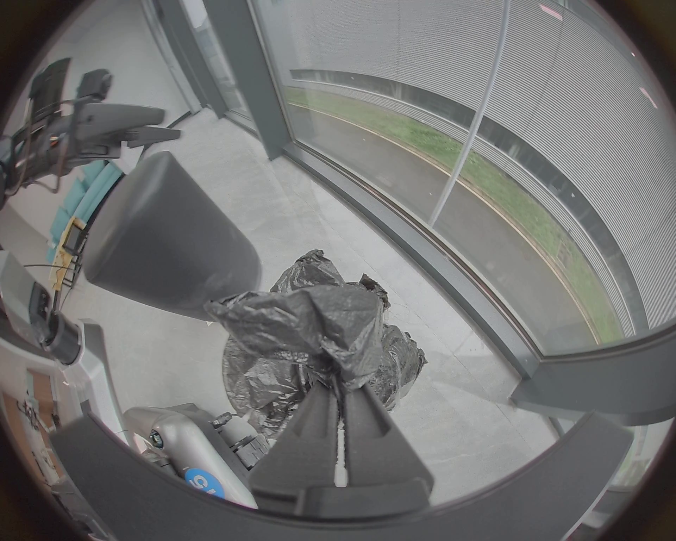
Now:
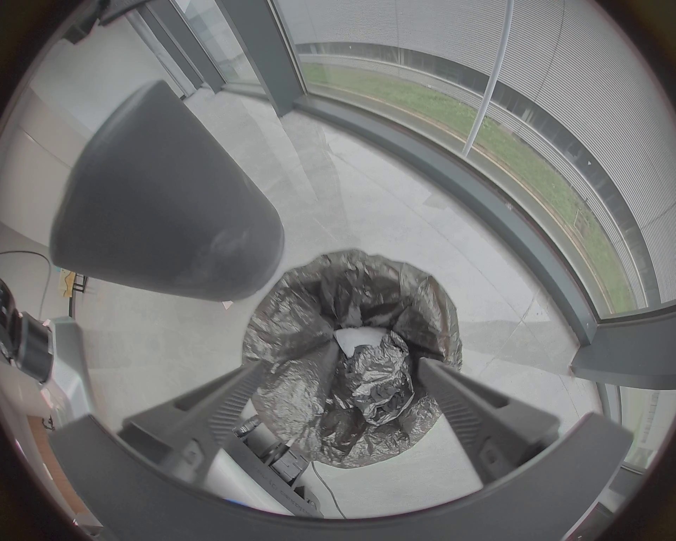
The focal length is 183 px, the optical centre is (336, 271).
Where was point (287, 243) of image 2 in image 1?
[263, 279]
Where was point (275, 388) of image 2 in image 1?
[239, 381]
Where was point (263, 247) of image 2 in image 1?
[243, 283]
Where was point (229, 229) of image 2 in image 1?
[218, 272]
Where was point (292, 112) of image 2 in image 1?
[280, 157]
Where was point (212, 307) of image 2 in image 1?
[198, 324]
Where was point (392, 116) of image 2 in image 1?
[360, 174]
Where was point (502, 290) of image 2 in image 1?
[435, 328]
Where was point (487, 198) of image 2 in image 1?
[428, 251]
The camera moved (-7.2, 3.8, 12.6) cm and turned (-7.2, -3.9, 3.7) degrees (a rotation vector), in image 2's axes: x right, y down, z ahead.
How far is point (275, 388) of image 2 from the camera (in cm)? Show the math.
Match in image 1: (239, 381)
Lens distortion: too large to triangulate
Estimated depth ≈ 17.1 cm
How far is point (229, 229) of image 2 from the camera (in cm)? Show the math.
Match in image 1: (218, 272)
Lens distortion: too large to triangulate
Estimated depth ≈ 26.8 cm
